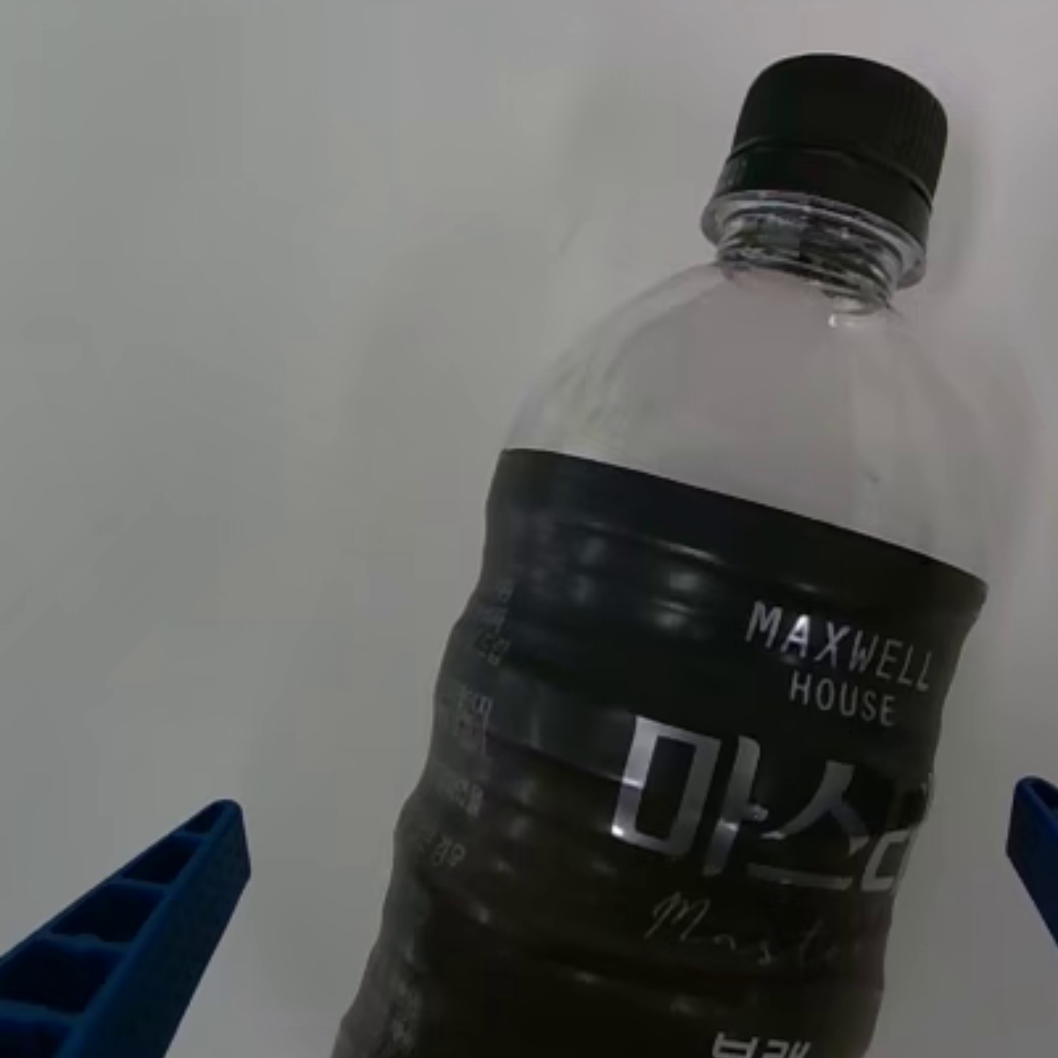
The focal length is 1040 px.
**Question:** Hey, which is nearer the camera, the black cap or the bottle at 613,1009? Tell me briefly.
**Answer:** The bottle.

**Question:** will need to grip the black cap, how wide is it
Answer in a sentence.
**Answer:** I'd say 2.0 cm.

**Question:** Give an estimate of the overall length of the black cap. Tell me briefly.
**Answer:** around 2.8 cm

